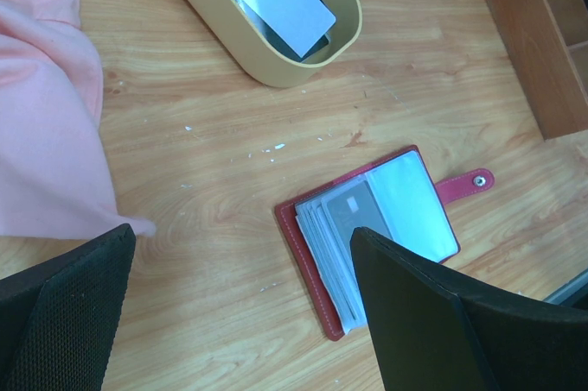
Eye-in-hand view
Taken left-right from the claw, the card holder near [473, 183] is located 20.4 cm right.
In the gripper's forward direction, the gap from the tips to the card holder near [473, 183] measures 13.9 cm.
